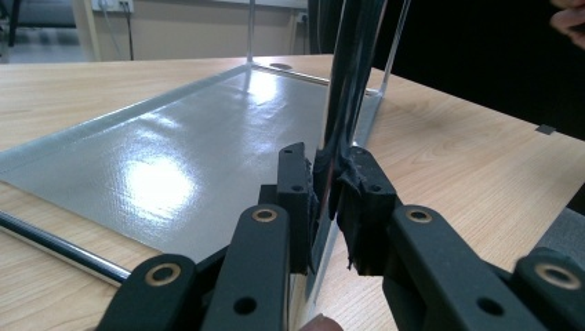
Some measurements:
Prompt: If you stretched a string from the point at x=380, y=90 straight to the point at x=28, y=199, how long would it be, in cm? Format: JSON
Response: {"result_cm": 52.7}

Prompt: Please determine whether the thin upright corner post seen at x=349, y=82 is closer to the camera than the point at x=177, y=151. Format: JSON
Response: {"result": true}

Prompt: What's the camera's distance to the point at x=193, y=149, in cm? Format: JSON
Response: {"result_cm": 30.1}

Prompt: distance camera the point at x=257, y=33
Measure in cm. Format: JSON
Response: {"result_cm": 182.5}

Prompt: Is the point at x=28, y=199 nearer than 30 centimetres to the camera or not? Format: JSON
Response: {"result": true}

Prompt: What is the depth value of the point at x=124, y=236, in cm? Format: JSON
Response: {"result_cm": 19.7}

